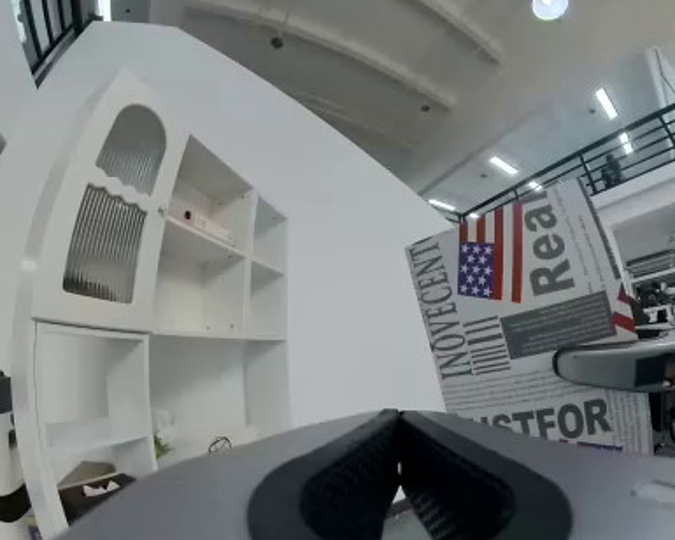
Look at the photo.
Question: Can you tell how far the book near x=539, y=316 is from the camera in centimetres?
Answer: Maybe 17 centimetres.

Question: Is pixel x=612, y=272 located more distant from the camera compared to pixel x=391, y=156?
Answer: No

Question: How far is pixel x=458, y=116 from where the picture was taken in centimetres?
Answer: Maybe 401 centimetres.

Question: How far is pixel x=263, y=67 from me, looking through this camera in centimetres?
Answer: It's 370 centimetres away.

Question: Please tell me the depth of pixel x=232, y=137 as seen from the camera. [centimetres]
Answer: 153 centimetres from the camera.

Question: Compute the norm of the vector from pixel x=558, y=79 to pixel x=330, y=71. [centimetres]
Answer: They're about 366 centimetres apart.

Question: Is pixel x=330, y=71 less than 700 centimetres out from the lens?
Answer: Yes

